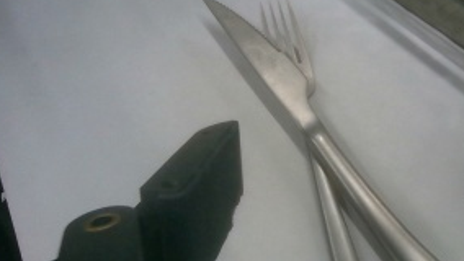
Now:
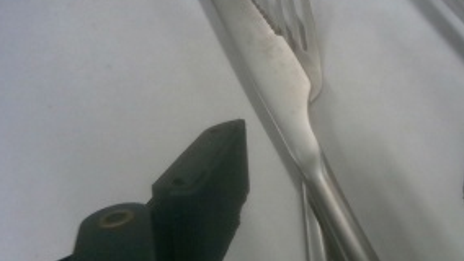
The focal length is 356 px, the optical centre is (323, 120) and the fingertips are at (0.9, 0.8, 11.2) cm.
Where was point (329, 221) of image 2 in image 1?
[334, 170]
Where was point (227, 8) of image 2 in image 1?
[240, 38]
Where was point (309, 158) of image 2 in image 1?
[311, 127]
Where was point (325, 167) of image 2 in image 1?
[326, 133]
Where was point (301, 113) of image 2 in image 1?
[303, 100]
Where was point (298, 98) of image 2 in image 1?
[299, 90]
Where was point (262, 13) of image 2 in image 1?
[266, 39]
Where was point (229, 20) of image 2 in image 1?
[242, 45]
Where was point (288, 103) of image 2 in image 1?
[292, 94]
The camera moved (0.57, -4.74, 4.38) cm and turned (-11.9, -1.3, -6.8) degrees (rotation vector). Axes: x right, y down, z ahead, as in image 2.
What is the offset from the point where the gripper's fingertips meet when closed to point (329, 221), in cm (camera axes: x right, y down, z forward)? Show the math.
Match in image 1: (334, 170)
Lens distortion: small
Corrected for the turn = (334, 170) rotated by (11.9, 1.3, 6.8) degrees = (340, 97)
Disparity in y = 97 - 221 = -124 px
Pixels from centre = 97 - 120 = -23 px
Depth = (focal length * move down - pixels from centre * move ahead) / disparity = (356 * (-4.74) - (-23) * 4.38) / (-124) = (-1687.44 - (-100.74)) / (-124) = -1586.7 / (-124) = 12.8 cm
Right of the camera = (x - centre x) * depth / focal length = (329 - 323) * 12.8 / 356 = 0.2 cm
Down from the camera = (y - centre y) * depth / focal length = (221 - 120) * 12.8 / 356 = 3.6 cm
From the fingertips = (right, down, depth) - fingertips = (0.2, 3.6, 12.8) - (0.9, 0.8, 11.2) = (-0.7, 2.8, 1.6) cm
Between the fingers? no
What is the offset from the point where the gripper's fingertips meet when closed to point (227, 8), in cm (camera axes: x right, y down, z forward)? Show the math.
Match in image 1: (240, 38)
Lens distortion: small
Corrected for the turn = (240, 38) rotated by (11.9, 1.3, 6.8) degrees = (258, -54)
Disparity in y = -54 - 8 = -62 px
Pixels from centre = -54 - 120 = -174 px
Depth = (focal length * move down - pixels from centre * move ahead) / disparity = (356 * (-4.74) - (-174) * 4.38) / (-62) = (-1687.44 - (-762.12)) / (-62) = -925.32 / (-62) = 14.9 cm
Right of the camera = (x - centre x) * depth / focal length = (227 - 323) * 14.9 / 356 = -4.0 cm
Down from the camera = (y - centre y) * depth / focal length = (8 - 120) * 14.9 / 356 = -4.7 cm
From the fingertips = (right, down, depth) - fingertips = (-4.0, -4.7, 14.9) - (0.9, 0.8, 11.2) = (-4.9, -5.5, 3.7) cm
Between the fingers? no
